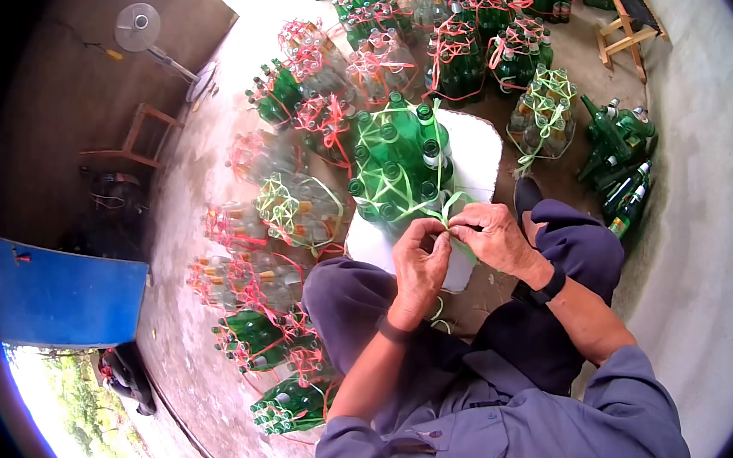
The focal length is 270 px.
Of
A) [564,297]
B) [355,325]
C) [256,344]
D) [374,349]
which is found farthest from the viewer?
[256,344]

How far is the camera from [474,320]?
0.767 metres

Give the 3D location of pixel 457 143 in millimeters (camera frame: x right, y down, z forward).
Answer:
(234, -224, 631)

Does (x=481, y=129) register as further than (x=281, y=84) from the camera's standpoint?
No

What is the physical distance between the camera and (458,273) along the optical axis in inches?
22.79

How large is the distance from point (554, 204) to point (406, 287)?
37.2cm

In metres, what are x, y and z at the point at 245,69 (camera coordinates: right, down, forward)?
(-0.868, -1.097, 1.451)

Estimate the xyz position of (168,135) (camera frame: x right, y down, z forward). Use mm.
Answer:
(-1674, -756, 1638)

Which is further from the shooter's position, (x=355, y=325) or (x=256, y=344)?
(x=256, y=344)

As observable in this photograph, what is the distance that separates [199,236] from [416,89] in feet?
4.477

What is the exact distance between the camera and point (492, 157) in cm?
59.1

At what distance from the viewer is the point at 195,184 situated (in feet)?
4.697

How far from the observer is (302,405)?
73.7cm

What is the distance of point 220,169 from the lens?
1309mm

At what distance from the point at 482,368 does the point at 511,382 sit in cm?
6.3

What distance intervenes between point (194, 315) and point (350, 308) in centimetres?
136.5

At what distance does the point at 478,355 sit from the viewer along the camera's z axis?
43.0 cm

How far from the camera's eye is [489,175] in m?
0.594

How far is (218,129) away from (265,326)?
4.063ft

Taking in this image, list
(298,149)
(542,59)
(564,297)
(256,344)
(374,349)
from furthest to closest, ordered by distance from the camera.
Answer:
(298,149)
(256,344)
(542,59)
(374,349)
(564,297)

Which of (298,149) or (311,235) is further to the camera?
(298,149)

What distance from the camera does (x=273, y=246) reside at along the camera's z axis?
1.062 metres

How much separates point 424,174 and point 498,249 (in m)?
0.247
